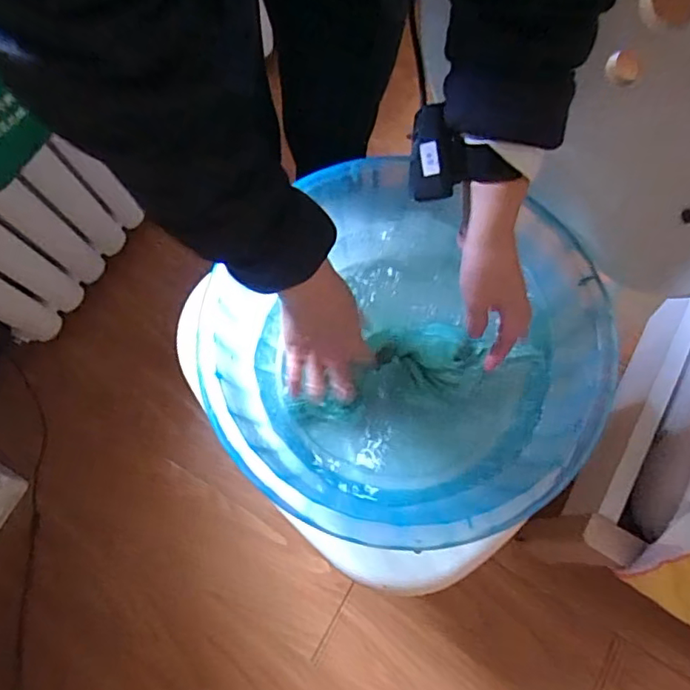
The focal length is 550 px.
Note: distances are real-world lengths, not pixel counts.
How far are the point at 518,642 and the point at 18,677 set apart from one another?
80.8 cm

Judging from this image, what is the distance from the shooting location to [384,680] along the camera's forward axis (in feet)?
2.94

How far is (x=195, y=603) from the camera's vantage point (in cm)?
94.2

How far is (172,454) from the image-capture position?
1037mm

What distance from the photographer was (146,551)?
0.97 metres

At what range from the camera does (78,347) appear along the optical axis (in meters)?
1.07

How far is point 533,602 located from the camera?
93.4 cm

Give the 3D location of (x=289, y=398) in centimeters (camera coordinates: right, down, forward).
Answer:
(-5.6, 5.4, 55.3)

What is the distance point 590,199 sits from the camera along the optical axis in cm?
47.0

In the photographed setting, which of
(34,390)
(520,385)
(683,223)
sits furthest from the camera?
(34,390)

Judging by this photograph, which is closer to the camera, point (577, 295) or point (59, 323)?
point (577, 295)

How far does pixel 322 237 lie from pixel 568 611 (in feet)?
2.68

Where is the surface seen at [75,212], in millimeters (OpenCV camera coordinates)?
(-496, -243, 1022)

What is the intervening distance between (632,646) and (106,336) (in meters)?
1.07

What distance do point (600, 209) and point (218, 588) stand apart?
839mm

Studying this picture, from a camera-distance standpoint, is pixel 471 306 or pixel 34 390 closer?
pixel 471 306

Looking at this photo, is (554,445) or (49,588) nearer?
(554,445)

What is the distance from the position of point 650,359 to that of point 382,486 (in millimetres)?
451

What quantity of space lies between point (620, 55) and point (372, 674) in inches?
35.75

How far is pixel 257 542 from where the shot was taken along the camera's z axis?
38.23 inches

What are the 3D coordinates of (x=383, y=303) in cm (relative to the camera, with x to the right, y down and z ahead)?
(3.9, -4.2, 56.6)

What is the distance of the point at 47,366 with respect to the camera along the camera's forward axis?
1054mm

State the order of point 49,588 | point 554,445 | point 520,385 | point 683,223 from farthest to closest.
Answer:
point 49,588, point 520,385, point 554,445, point 683,223
